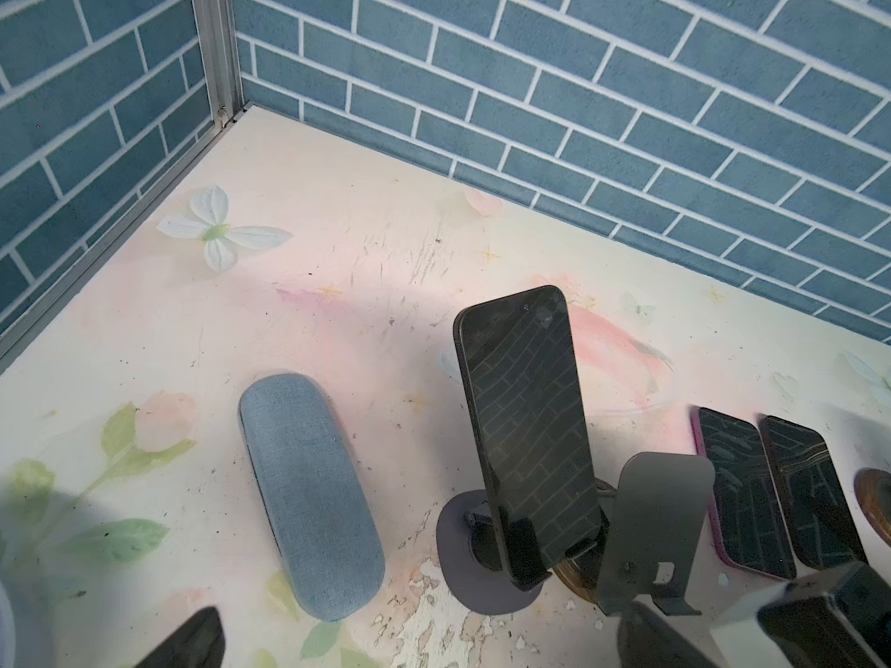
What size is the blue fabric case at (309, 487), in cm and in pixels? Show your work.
True size ≈ 15.9 cm
Edges: (273, 376), (351, 612)
Apparent size = √((351 - 273)² + (612 - 376)²) = 249 px
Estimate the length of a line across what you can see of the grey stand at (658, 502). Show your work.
True size ≈ 9.2 cm
Edges: (648, 593), (664, 453)
Apparent size = √((664 - 648)² + (593 - 453)²) = 141 px
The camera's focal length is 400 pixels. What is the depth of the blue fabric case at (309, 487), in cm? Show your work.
Distance = focal length × true size / apparent size = 400 × 15.9 / 249 = 25.5 cm
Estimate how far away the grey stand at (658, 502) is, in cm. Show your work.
Distance = focal length × true size / apparent size = 400 × 9.2 / 141 = 26.1 cm
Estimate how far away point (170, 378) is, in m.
0.310
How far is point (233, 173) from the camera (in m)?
0.445
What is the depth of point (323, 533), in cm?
24.8
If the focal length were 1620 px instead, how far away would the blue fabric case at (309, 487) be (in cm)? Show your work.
Distance = focal length × true size / apparent size = 1620 × 15.9 / 249 = 103.4 cm
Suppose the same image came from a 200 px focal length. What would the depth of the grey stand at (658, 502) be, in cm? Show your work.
Distance = focal length × true size / apparent size = 200 × 9.2 / 141 = 13.0 cm
